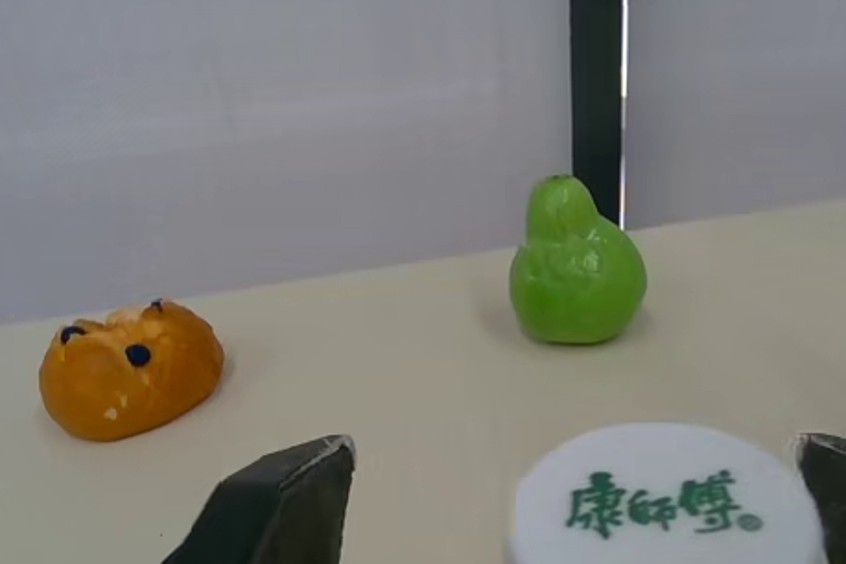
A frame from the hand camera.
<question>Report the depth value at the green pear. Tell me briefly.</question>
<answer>15 in from the camera.</answer>
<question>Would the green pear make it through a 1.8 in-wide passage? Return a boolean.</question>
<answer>false</answer>
